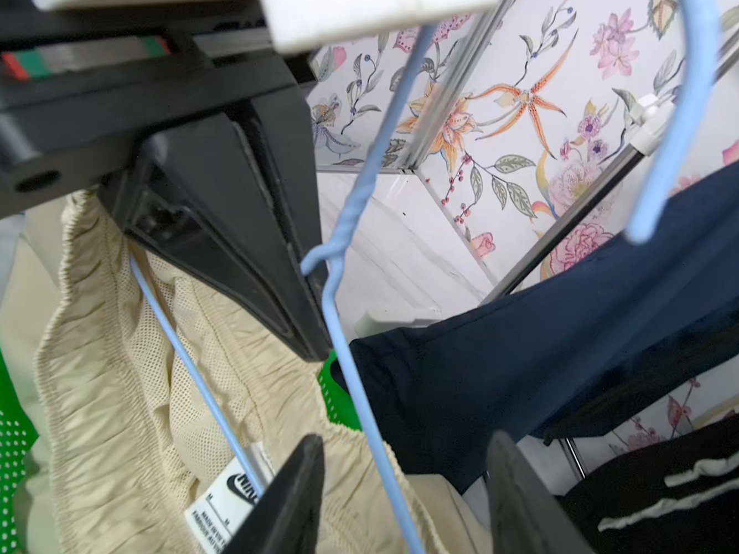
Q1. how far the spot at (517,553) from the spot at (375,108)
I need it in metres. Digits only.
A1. 0.776

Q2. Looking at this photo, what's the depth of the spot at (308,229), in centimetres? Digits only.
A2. 11.5

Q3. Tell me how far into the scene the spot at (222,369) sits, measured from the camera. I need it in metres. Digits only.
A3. 0.188

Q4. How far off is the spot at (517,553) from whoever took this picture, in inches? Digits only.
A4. 3.0

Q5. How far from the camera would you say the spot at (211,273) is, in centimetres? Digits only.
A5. 13.2

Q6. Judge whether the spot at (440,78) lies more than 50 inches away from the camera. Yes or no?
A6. no

